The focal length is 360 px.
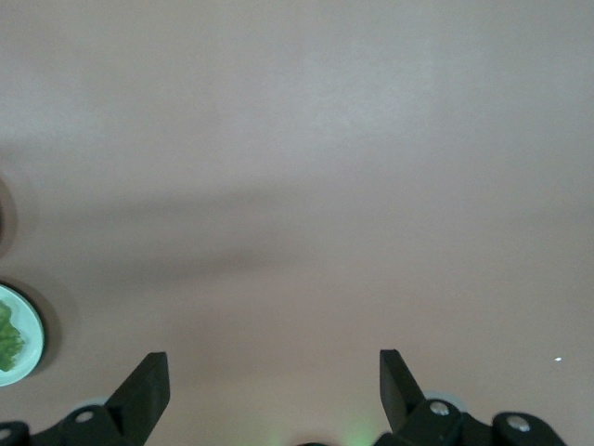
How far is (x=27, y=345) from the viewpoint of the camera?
600 mm

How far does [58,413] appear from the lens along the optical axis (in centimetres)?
66.3

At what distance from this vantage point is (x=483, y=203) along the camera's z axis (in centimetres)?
60.1

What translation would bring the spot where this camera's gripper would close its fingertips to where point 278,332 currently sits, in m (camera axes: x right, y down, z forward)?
(-0.026, 0.133, 0.478)

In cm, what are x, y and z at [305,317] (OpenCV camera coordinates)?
(1.2, 16.5, 63.8)

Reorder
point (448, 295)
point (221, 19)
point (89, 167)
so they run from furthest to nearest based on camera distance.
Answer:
point (448, 295) > point (89, 167) > point (221, 19)

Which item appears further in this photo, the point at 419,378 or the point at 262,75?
the point at 419,378

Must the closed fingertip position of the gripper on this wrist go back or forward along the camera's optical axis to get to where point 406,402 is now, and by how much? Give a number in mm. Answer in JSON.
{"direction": "back", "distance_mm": 50}

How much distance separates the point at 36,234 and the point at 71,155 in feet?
0.494

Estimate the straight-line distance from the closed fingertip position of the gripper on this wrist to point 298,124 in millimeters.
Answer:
458

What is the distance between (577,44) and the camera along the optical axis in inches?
21.66

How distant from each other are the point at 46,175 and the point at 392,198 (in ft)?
1.850

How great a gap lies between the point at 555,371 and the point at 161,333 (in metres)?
0.733

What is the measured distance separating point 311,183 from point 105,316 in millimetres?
429

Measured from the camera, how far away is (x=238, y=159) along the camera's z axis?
576 mm

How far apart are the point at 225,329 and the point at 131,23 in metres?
0.512

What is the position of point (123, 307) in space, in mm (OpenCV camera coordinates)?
(-307, 145, 625)

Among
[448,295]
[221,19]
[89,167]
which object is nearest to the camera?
[221,19]

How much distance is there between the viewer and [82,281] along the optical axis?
614 mm

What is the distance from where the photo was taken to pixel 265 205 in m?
0.593

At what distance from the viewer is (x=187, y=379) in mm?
657

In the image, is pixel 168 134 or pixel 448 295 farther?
pixel 448 295

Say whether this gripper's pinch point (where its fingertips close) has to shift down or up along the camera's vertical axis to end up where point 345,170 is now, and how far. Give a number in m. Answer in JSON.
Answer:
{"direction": "up", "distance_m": 0.147}

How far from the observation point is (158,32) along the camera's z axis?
1.753ft

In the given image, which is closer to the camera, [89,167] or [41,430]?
[89,167]

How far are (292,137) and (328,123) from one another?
2.35 inches

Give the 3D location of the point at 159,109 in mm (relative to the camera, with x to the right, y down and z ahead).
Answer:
(-219, -180, 557)
